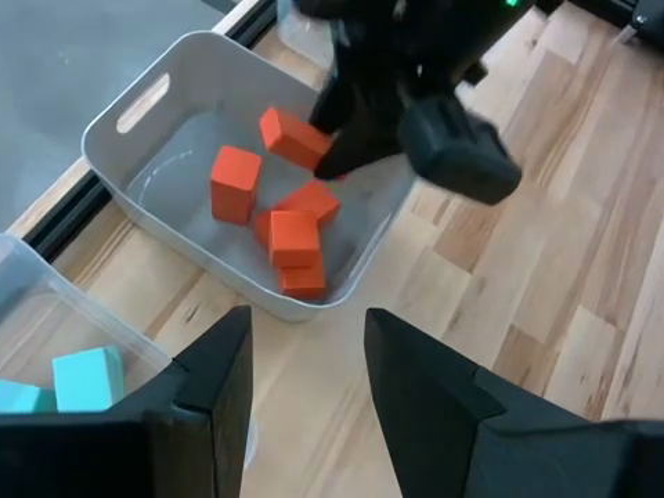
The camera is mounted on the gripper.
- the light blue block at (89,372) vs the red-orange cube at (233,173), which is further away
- The red-orange cube
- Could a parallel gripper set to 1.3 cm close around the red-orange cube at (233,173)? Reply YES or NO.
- NO
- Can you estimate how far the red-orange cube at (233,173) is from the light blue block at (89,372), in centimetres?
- 15.2 cm
